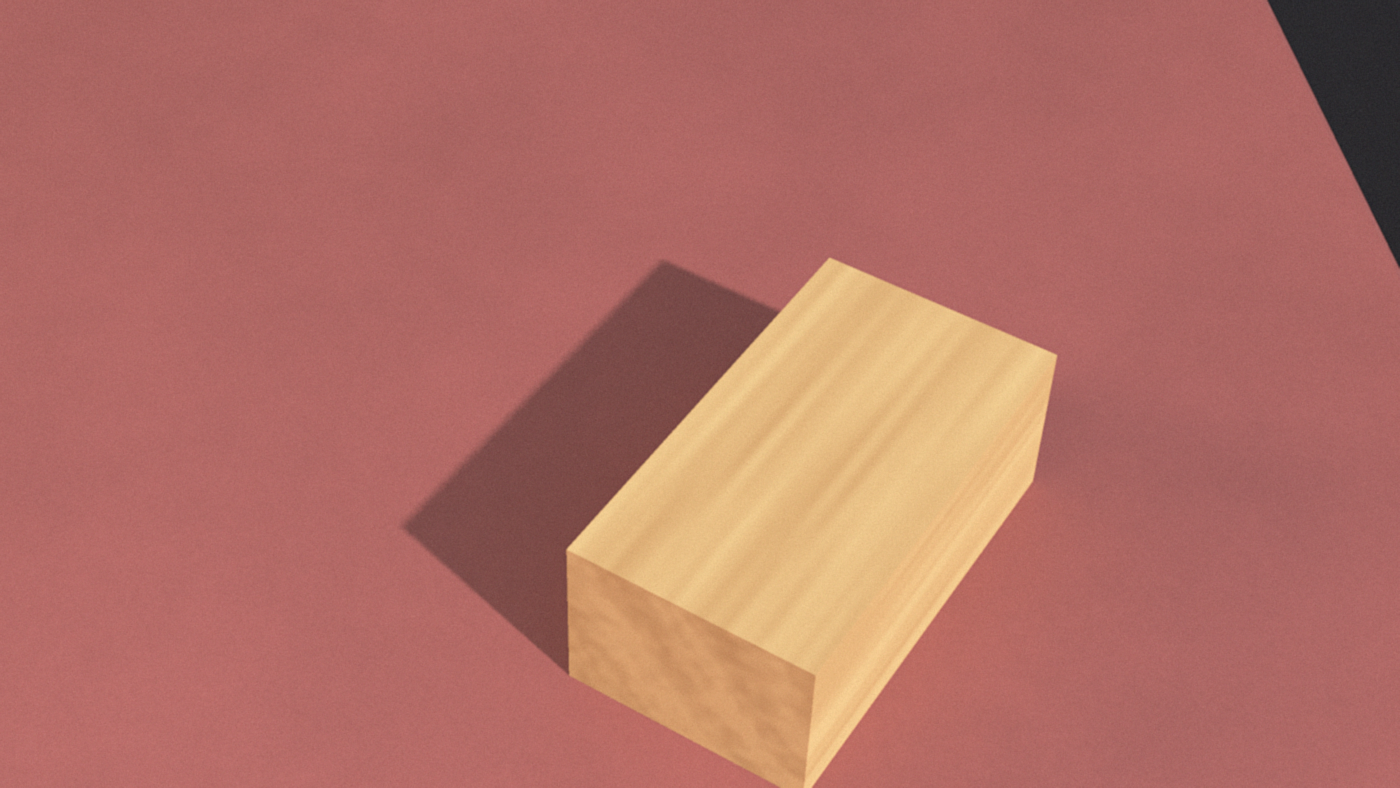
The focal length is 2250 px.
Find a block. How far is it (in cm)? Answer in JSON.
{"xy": [806, 522], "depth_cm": 28.2}
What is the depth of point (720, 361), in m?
0.339
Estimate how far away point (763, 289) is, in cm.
35.0
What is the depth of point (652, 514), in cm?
28.3
